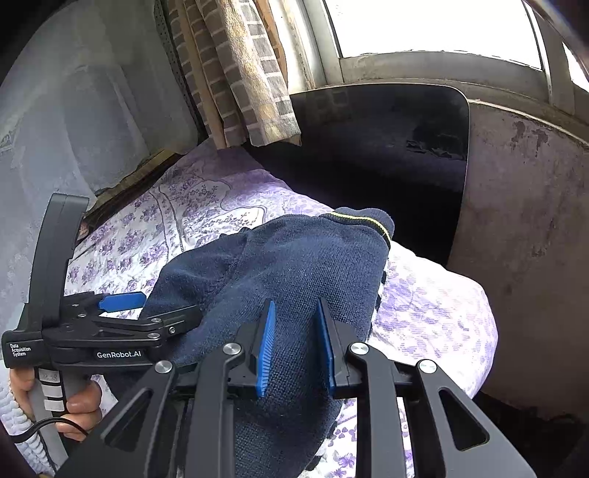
Need the farther of point 347,381 and point 273,129 from the camera.
point 273,129
Range to point 419,323 in inches?
roughly 6.6 in
Range to point 310,182 in inches?
roughly 22.4 in
Guess how far point 241,60 is from the lens. Give it in inches.
roughly 10.9 in
What's the distance from my viewpoint to point 423,268 in inches?
roughly 8.0 in
What's the depth to point 184,167 in inches?
roughly 23.4 in
